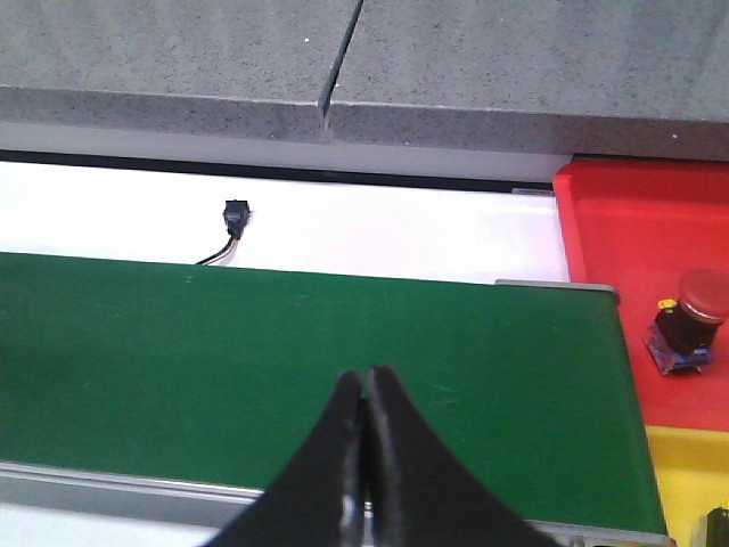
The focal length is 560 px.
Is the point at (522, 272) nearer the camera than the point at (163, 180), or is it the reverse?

The point at (522, 272), by the look of it.

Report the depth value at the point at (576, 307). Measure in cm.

That's 35.9 cm.

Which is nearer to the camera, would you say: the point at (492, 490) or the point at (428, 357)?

the point at (492, 490)

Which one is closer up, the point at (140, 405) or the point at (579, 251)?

The nearer one is the point at (140, 405).

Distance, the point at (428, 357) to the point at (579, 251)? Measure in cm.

They're about 17.8 cm apart.

